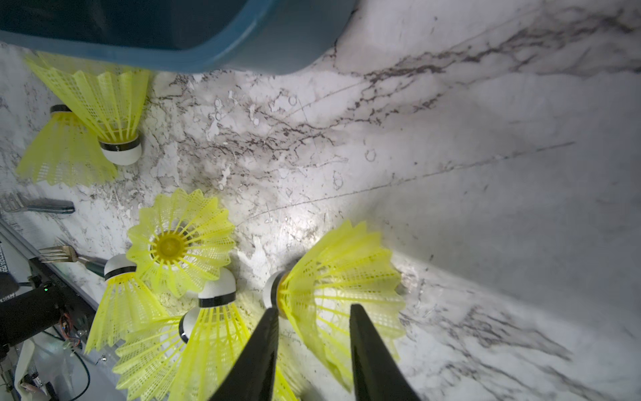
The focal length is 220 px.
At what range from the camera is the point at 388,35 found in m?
0.103

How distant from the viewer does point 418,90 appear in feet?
0.336

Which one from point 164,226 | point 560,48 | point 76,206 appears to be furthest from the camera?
point 76,206

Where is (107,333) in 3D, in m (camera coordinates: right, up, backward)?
(-0.187, -0.118, -0.205)

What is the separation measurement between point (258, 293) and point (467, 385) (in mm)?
138

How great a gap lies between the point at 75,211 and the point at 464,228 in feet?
1.402

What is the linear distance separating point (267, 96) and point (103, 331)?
0.809ft

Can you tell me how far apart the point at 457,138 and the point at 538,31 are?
4.1 centimetres

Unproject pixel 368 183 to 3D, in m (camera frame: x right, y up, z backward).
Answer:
(0.030, 0.006, -0.121)

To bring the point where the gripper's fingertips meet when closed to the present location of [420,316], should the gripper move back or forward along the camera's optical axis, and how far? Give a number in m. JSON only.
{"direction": "forward", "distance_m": 0.028}

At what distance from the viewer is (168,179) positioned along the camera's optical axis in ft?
0.641

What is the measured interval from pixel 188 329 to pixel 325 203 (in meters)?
0.153

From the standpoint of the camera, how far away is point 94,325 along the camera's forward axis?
0.208 meters

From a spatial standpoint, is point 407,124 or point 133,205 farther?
point 133,205

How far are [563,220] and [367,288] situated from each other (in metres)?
0.086

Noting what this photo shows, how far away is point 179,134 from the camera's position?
177 millimetres

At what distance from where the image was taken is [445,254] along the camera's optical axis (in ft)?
0.365

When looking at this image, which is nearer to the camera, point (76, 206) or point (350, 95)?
point (350, 95)

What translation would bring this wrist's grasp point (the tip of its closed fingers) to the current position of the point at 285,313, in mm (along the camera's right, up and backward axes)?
(-16, -10, -29)

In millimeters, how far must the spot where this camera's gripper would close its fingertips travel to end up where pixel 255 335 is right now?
27

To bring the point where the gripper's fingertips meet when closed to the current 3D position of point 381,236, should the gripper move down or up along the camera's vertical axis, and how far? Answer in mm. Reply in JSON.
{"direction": "up", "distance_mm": 29}

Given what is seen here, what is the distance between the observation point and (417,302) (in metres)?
0.122

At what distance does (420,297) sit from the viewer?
4.75 inches

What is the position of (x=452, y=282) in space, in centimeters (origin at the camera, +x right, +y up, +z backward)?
(7.1, -4.1, -11.2)

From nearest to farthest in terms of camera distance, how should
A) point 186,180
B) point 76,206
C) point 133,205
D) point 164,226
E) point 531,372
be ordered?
point 531,372 < point 164,226 < point 186,180 < point 133,205 < point 76,206

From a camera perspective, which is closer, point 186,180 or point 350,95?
point 350,95

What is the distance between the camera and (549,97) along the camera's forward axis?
85mm
